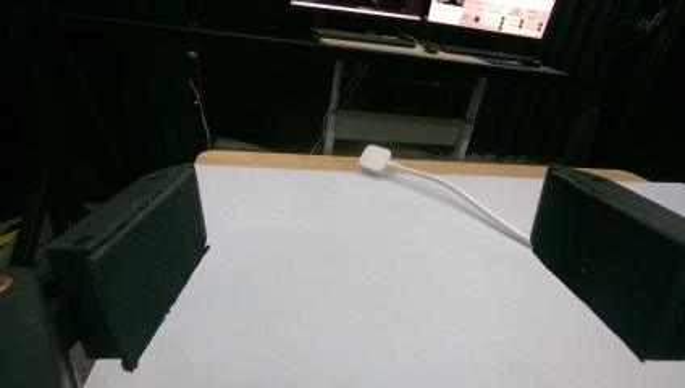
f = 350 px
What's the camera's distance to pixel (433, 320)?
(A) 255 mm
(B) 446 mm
A
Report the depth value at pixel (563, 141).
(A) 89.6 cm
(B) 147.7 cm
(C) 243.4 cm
C
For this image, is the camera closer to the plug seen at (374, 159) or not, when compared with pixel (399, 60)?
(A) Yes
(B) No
A
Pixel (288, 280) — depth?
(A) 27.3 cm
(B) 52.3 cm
A
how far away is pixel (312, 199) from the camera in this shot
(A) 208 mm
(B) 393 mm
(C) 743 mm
B
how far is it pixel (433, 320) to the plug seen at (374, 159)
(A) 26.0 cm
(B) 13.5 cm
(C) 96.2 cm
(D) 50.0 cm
A
